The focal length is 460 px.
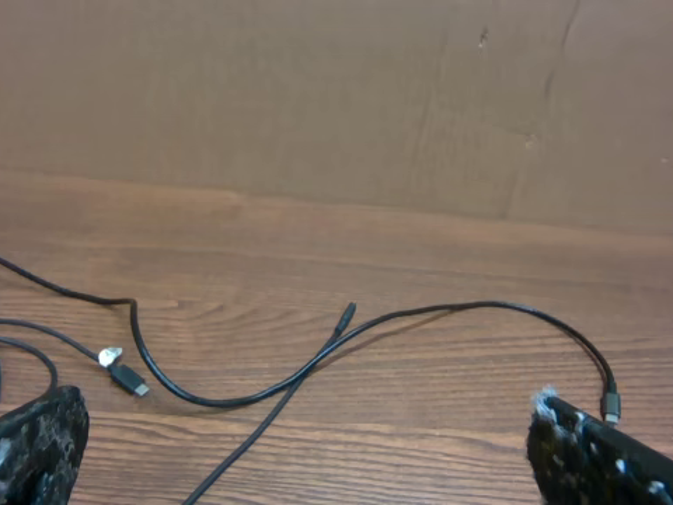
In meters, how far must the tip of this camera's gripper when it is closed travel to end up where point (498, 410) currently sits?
0.28

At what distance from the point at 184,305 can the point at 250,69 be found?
0.30m

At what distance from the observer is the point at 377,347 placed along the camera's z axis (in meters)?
0.38

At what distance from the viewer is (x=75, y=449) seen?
0.289ft

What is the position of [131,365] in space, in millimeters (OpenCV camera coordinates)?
(-147, 81, 318)

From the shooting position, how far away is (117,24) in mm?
503

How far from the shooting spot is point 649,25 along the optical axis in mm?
552

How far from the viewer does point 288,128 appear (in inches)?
22.64

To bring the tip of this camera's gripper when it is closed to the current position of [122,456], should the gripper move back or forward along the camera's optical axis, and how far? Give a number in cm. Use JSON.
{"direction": "forward", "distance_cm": 16.2}

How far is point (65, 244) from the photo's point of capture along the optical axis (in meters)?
0.44

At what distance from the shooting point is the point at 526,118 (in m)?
0.59

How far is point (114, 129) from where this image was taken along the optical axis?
1.831ft

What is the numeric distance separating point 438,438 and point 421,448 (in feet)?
0.05

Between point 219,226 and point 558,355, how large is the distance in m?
0.37

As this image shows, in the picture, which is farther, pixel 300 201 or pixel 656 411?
pixel 300 201

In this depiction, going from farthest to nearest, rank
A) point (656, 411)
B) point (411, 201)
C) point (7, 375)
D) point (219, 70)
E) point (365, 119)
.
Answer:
point (411, 201) > point (365, 119) > point (219, 70) > point (656, 411) > point (7, 375)

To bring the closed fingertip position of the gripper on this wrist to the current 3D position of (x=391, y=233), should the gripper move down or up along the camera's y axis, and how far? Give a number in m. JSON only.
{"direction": "up", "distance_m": 0.057}

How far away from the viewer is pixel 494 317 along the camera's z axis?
439mm

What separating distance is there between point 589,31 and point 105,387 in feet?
2.06

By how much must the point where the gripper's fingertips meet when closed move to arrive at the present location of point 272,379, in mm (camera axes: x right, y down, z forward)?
(-41, 58, 233)

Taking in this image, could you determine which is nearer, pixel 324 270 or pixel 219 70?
pixel 324 270

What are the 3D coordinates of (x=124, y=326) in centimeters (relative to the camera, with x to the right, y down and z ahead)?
(-16.8, 5.8, 35.1)

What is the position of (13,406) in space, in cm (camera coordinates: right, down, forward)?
(-20.3, 9.7, 27.3)

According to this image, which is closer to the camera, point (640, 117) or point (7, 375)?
point (7, 375)

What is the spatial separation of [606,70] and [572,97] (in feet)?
0.15

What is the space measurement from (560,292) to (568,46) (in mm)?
297

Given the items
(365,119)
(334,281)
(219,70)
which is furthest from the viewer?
(365,119)
